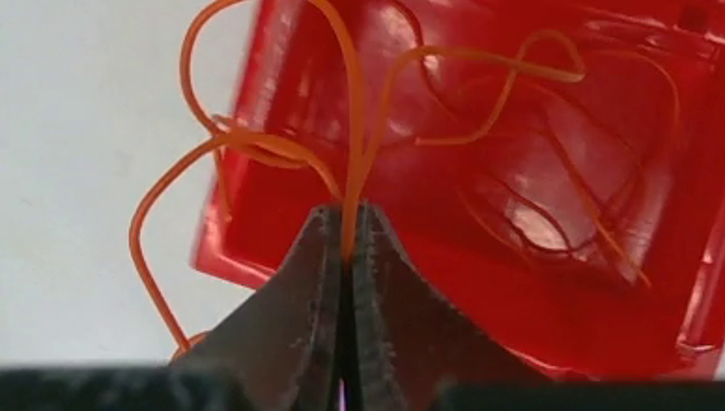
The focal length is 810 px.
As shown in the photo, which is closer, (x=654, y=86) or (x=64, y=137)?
(x=654, y=86)

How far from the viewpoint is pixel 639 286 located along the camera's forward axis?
30.8 cm

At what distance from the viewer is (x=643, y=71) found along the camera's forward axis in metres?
0.301

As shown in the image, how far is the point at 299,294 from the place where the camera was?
10.1cm

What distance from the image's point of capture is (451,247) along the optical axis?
1.057ft

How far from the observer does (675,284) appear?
28.7 cm

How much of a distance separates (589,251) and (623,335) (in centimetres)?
4.5

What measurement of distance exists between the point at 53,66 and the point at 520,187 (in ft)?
0.664

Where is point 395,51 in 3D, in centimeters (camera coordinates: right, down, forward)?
(1.3, -6.1, 31.2)

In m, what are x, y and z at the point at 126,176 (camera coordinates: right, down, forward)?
(-0.101, -0.013, 0.344)

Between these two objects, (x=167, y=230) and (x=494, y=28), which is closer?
(x=494, y=28)

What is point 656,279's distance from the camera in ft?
0.982

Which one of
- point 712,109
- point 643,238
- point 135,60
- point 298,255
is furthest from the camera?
point 135,60

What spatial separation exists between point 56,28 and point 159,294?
12.2cm

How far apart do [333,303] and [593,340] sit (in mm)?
192

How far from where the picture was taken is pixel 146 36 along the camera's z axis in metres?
0.331

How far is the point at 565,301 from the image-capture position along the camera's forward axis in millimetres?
299

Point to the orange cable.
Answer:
(355,111)
